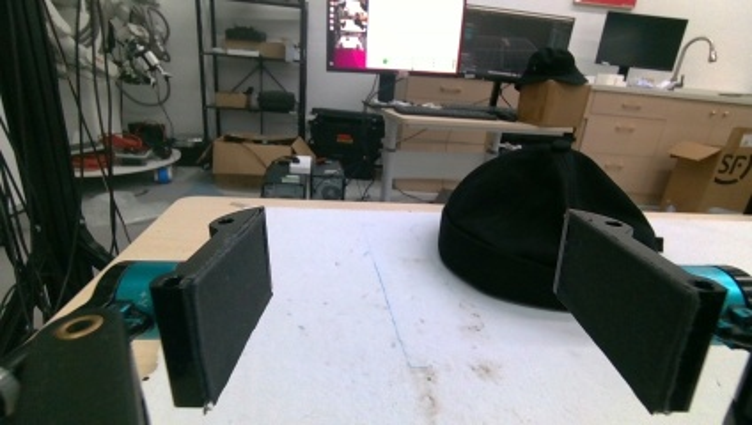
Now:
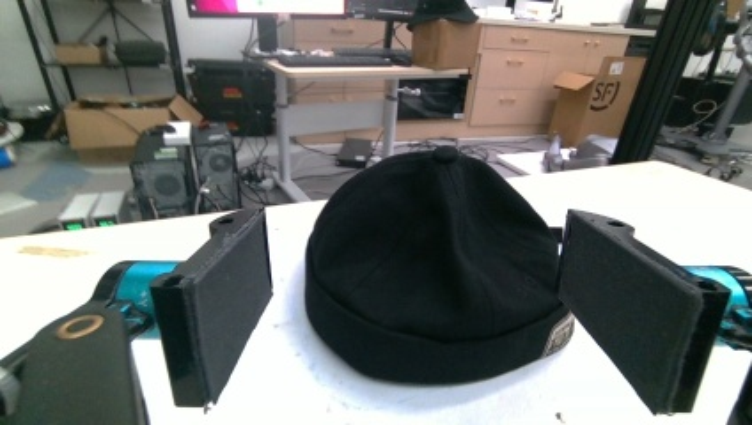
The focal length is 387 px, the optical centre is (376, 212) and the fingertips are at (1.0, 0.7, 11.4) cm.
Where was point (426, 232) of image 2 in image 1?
[541, 200]
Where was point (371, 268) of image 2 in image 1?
[495, 220]
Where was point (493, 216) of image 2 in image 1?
[596, 199]
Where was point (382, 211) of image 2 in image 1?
[507, 183]
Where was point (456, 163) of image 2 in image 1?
[570, 153]
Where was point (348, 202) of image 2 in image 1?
[481, 176]
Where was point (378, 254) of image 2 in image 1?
[501, 212]
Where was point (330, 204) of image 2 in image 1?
[465, 180]
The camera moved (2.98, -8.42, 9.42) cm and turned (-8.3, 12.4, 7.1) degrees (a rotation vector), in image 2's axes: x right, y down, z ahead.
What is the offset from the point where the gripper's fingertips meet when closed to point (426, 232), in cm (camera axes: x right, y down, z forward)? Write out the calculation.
Match in image 1: (541, 200)
Lens distortion: small
Corrected for the turn = (541, 200) rotated by (8.3, -12.4, -7.1) degrees = (445, 131)
Disparity in y = 131 - 232 = -101 px
Pixels from centre = 131 - 212 = -81 px
Depth = (focal length * move down - pixels from centre * move ahead) / disparity = (387 * (-8.42) - (-81) * 9.42) / (-101) = (-3258.54 - (-763.02)) / (-101) = -2495.52 / (-101) = 24.7 cm
Right of the camera = (x - centre x) * depth / focal length = (426 - 376) * 24.7 / 387 = 3.2 cm
Down from the camera = (y - centre y) * depth / focal length = (232 - 212) * 24.7 / 387 = 1.3 cm
From the fingertips = (right, down, depth) - fingertips = (3.2, 1.3, 24.7) - (1.0, 0.7, 11.4) = (2.2, 0.6, 13.3) cm
If I closed now, would that point be between the fingertips? no
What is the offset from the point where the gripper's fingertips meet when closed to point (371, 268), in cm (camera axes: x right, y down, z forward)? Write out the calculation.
Match in image 1: (495, 220)
Lens distortion: small
Corrected for the turn = (495, 220) rotated by (8.3, -12.4, -7.1) degrees = (405, 155)
Disparity in y = 155 - 268 = -113 px
Pixels from centre = 155 - 212 = -57 px
Depth = (focal length * move down - pixels from centre * move ahead) / disparity = (387 * (-8.42) - (-57) * 9.42) / (-113) = (-3258.54 - (-536.94)) / (-113) = -2721.6 / (-113) = 24.1 cm
Right of the camera = (x - centre x) * depth / focal length = (371 - 376) * 24.1 / 387 = -0.3 cm
Down from the camera = (y - centre y) * depth / focal length = (268 - 212) * 24.1 / 387 = 3.5 cm
From the fingertips = (right, down, depth) - fingertips = (-0.3, 3.5, 24.1) - (1.0, 0.7, 11.4) = (-1.3, 2.8, 12.7) cm
If I closed now, would that point be between the fingertips? no
